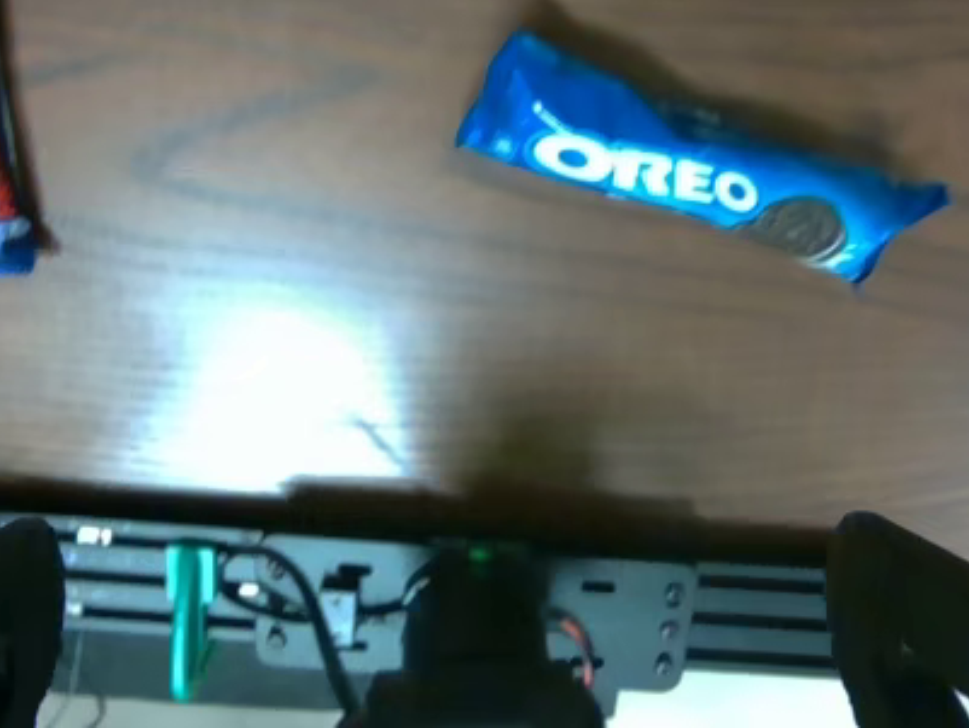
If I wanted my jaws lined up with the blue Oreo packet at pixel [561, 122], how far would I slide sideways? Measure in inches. Probably 1.8 inches to the right.
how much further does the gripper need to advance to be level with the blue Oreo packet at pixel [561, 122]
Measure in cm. 22.0 centimetres forward.
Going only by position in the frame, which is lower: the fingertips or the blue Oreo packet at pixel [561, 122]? In the frame, the fingertips appear lower than the blue Oreo packet at pixel [561, 122].
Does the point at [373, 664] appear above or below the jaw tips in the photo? In the photo, the point at [373, 664] is below the jaw tips.
